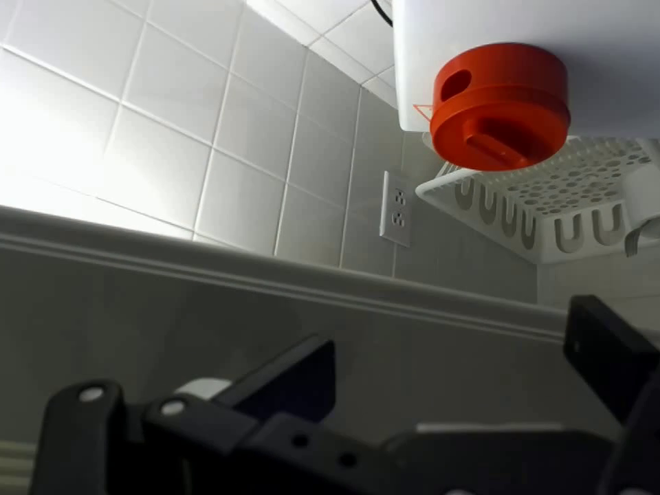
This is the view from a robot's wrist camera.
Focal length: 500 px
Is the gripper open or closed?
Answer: It is open.
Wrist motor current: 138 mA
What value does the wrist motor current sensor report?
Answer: The wrist motor current is 138 mA.
From this vantage point, how far off is the point at (605, 241) in inches? A rough figure will do. Answer in JSON.
Answer: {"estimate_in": 38}
What's the z-distance of the red round plastic container at (499, 106) from the camera in inches? A rough figure will do. Answer in JSON.
Answer: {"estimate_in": 16}
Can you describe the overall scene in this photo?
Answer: The view looks toward a wall covered in pale square tiles, with a power outlet on it and a white plastic rack with holes and slots nearby. A round red plastic object stands out against a smooth white surface. Dark parts of a gripper show along the bottom of the photo.
Please tell me the depth of the point at (596, 36) as seen from the camera. Give it in inches. A rough figure will do. Answer in JSON.
Answer: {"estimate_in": 16}
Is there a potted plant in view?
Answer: No, there isn't.
